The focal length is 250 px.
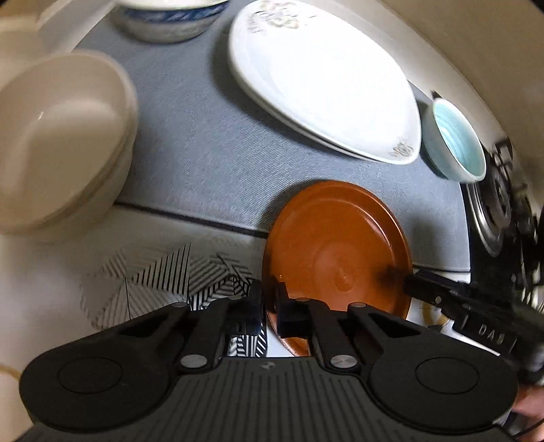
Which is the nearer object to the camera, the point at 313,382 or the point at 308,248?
the point at 313,382

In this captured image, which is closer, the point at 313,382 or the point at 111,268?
the point at 313,382

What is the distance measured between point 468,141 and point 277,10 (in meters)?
0.311

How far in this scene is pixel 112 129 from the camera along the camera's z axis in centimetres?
13.4

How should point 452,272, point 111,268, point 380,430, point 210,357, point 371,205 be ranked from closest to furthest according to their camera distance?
point 380,430, point 210,357, point 111,268, point 371,205, point 452,272

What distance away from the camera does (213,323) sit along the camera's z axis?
8.1 cm

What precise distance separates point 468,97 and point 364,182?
47.8cm

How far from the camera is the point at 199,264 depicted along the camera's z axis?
0.485 ft

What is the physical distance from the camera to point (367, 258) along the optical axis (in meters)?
0.191

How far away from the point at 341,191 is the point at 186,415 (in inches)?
6.86

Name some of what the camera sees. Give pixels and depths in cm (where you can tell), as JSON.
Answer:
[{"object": "black-striped cloth", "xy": [169, 272], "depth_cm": 14.0}, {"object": "grey mat", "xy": [203, 146], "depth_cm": 16.3}, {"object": "blue-patterned white bowl", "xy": [169, 17]}, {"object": "orange plate", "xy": [336, 251], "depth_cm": 18.1}, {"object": "teal bowl", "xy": [456, 143], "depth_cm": 28.6}]

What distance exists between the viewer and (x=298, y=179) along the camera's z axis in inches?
7.30

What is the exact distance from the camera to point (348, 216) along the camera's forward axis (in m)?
0.189

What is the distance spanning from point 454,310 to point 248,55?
0.250 metres

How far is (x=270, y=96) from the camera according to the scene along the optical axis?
15.8cm

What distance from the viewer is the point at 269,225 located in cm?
16.9

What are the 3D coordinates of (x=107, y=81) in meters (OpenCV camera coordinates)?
(-0.093, -0.085, 0.108)

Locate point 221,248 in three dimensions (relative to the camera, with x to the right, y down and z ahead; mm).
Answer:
(-29, 13, 154)
